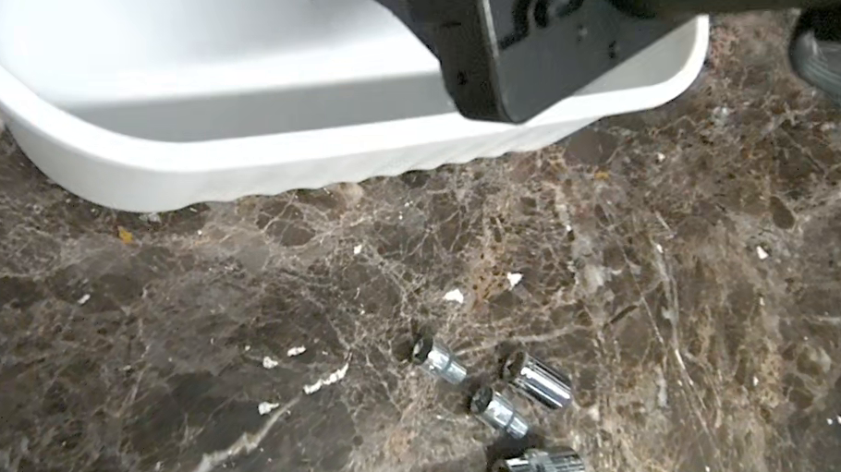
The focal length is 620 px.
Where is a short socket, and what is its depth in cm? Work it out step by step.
Pixel: (530, 375)
Edges: (505, 360), (570, 399)
Size in the image = √((570 - 505)² + (399 - 360)²) = 76 px
True size ≈ 2.8 cm
Distance from the camera = focal length × true size / size in the image = 620 × 2.8 / 76 = 22.8 cm
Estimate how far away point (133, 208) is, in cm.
18.3
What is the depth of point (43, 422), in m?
0.169
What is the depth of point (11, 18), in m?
0.192
